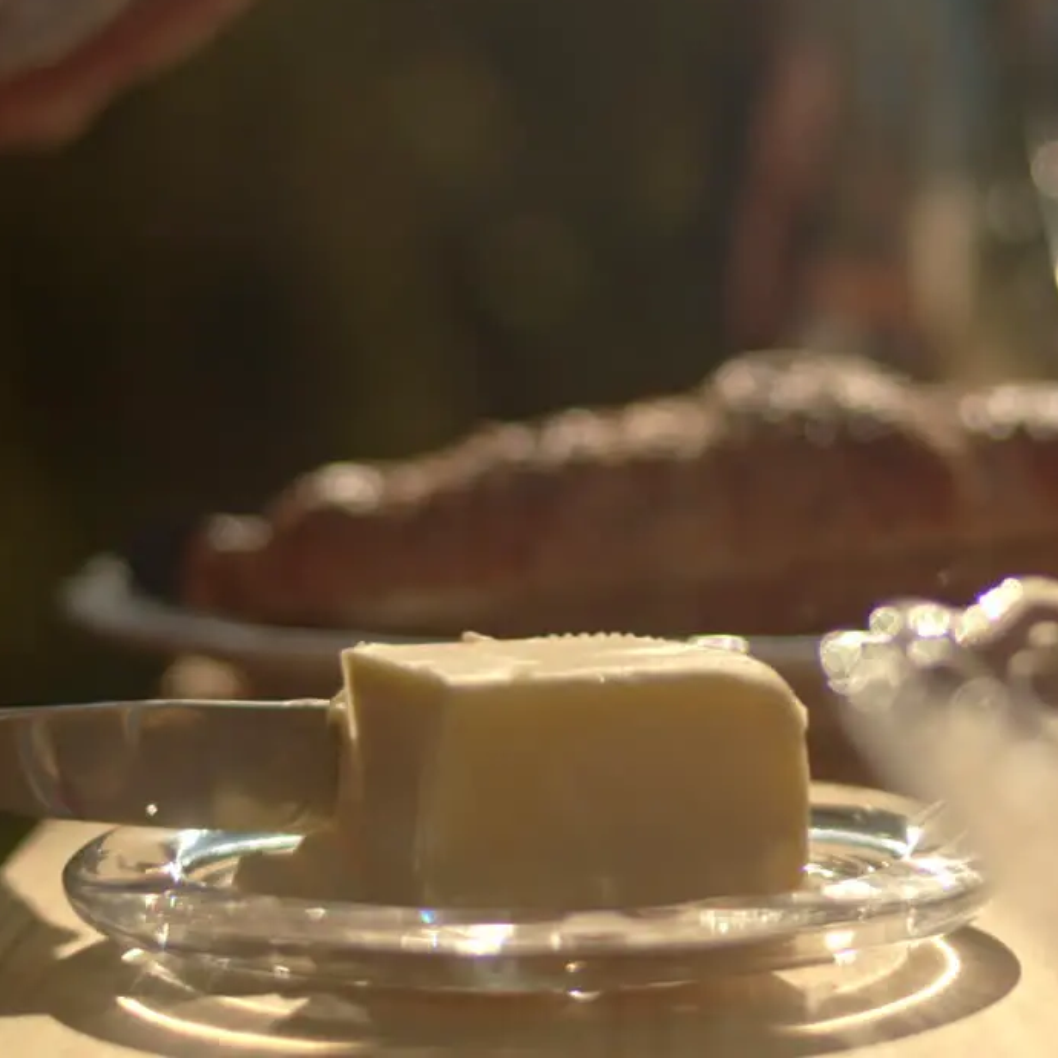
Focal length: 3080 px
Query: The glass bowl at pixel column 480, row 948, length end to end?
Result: 5.6 inches
